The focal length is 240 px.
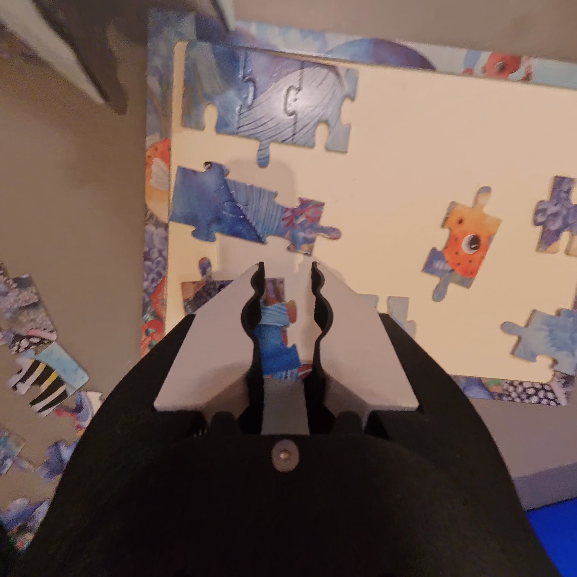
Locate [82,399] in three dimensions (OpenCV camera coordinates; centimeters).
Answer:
(-14.4, 7.8, 17.0)

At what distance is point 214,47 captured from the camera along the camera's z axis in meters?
0.141

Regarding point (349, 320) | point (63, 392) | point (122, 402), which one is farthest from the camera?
point (63, 392)

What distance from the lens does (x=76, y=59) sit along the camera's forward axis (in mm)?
105

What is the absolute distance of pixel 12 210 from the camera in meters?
0.152

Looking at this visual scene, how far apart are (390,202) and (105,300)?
19.7cm

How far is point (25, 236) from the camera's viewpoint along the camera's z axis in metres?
0.154

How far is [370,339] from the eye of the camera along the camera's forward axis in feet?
0.270

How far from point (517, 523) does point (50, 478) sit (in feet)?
0.891

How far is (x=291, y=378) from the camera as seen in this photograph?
0.170 meters

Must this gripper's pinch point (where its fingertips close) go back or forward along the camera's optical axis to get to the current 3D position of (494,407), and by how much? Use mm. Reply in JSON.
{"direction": "forward", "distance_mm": 22}

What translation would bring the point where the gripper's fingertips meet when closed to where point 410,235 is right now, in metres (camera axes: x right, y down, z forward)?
(0.079, -0.020, 0.005)

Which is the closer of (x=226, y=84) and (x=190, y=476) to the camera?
(x=190, y=476)

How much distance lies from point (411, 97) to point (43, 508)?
0.382m

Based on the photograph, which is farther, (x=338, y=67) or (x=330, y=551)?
(x=338, y=67)

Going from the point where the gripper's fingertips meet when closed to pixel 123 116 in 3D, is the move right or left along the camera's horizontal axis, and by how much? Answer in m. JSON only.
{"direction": "left", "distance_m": 0.100}

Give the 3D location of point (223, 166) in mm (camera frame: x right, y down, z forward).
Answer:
(-40, -76, 151)

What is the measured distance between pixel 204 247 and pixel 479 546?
6.33 inches

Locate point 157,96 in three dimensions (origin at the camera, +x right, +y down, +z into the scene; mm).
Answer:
(-78, -114, 145)

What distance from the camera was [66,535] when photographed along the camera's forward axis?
4.2 cm

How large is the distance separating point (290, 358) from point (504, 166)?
0.607ft

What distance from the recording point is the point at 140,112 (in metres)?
0.146

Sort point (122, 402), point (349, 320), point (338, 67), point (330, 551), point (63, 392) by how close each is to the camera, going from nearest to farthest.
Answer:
point (330, 551) → point (122, 402) → point (349, 320) → point (338, 67) → point (63, 392)

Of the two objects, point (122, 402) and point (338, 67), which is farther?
point (338, 67)

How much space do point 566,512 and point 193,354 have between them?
0.291m

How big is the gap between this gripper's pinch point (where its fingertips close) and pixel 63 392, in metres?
0.180

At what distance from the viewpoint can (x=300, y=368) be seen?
16.9 cm
